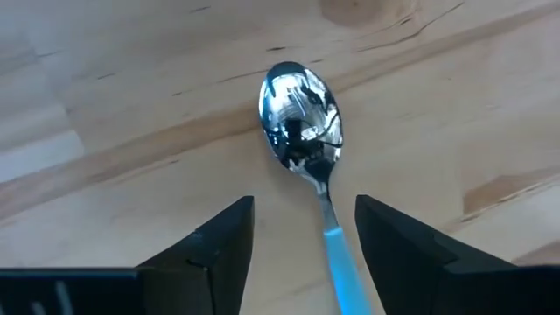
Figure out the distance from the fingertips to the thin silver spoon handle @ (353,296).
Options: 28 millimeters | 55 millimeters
55 millimeters
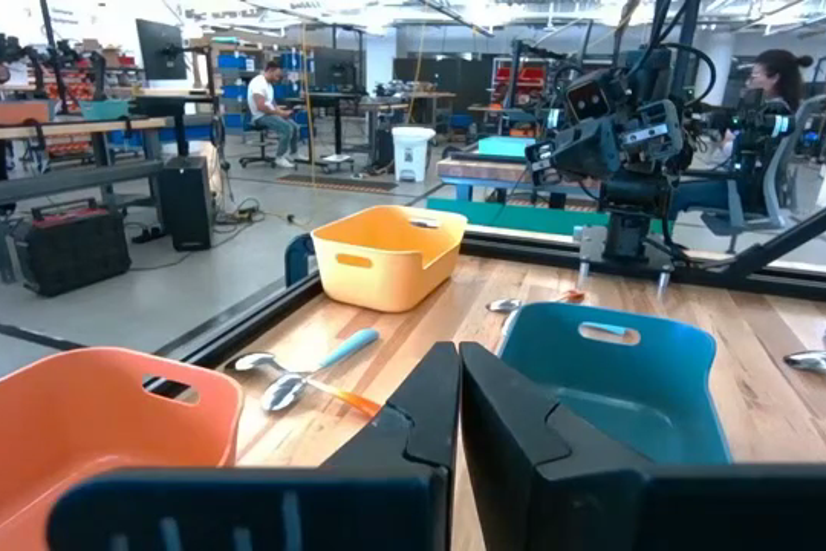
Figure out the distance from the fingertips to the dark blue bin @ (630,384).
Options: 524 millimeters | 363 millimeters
363 millimeters
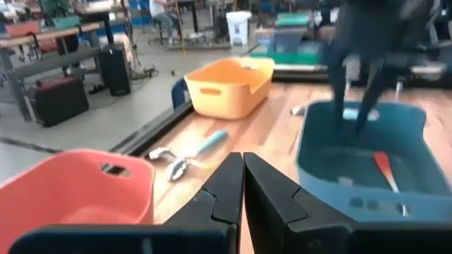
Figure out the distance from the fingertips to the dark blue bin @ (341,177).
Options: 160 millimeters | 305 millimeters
305 millimeters
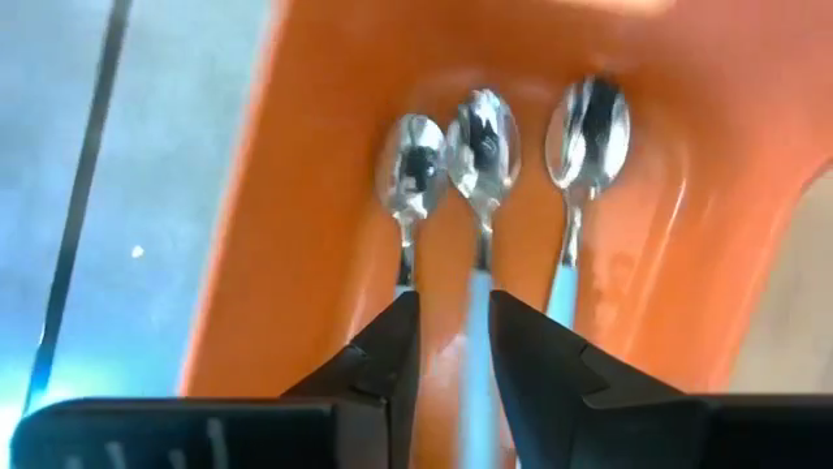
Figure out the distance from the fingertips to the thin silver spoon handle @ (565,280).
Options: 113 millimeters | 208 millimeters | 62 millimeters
62 millimeters
